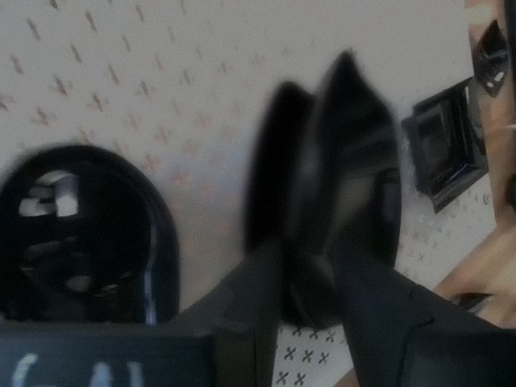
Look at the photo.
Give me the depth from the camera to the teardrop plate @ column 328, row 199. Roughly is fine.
Estimated at 13 centimetres.
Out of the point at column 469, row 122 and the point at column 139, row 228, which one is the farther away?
the point at column 469, row 122
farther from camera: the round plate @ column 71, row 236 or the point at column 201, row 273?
Probably the point at column 201, row 273.
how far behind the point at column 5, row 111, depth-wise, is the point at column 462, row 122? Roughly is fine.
My estimate is 10 centimetres.
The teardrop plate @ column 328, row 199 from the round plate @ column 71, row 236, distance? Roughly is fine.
Around 9 centimetres, point to point.
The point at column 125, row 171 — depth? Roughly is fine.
Depth: 12 centimetres.
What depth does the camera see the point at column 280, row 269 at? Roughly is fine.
9 centimetres from the camera.
